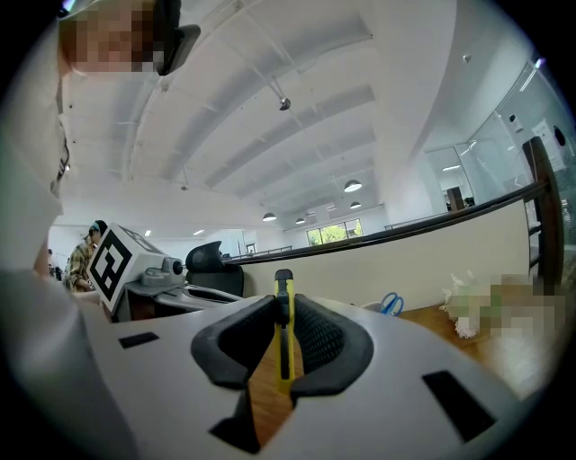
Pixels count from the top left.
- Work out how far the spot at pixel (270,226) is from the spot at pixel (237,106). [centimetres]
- 476.4 cm.
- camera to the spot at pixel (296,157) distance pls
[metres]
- 3.764 m.
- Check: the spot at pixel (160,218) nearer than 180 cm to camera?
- No.
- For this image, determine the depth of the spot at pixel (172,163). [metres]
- 2.612 m.
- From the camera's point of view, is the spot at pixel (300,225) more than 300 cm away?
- Yes.
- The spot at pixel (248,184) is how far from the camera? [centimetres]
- 463.3 cm.
